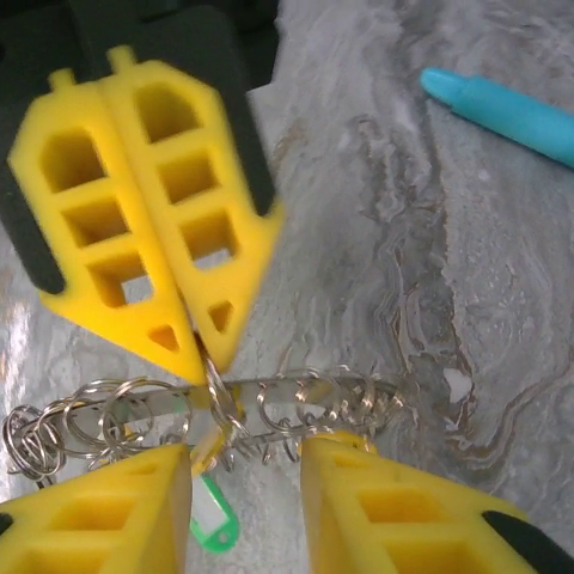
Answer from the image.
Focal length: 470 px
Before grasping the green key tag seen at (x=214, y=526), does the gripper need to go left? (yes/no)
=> yes
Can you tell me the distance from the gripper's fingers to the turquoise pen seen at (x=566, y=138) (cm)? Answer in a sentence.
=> Measured from the fingertips, the turquoise pen seen at (x=566, y=138) is 39.7cm away.
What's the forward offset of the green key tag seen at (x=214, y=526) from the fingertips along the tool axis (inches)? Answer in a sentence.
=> In the gripper's forward direction, the gap from the tips to the green key tag seen at (x=214, y=526) measures 3.9in.
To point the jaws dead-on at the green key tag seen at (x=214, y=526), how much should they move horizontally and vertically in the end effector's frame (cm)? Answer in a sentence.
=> The sideways and vertical offset from the gripper's axis to the green key tag seen at (x=214, y=526) is 1.5cm to the left and 14.6cm down.
